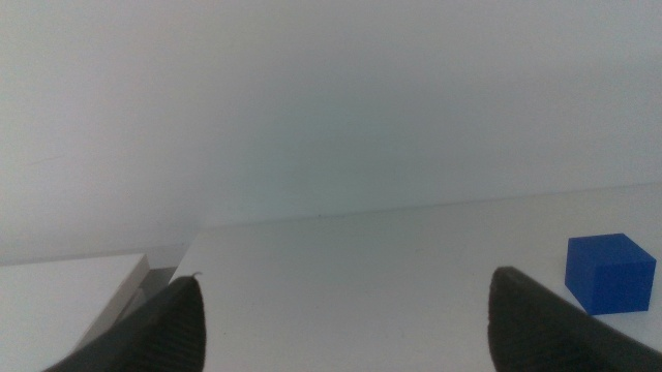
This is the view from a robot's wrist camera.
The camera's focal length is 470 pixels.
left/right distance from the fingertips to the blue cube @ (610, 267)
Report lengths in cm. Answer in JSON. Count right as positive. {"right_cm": 22.7}
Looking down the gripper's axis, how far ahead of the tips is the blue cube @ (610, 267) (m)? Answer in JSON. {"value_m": 0.233}
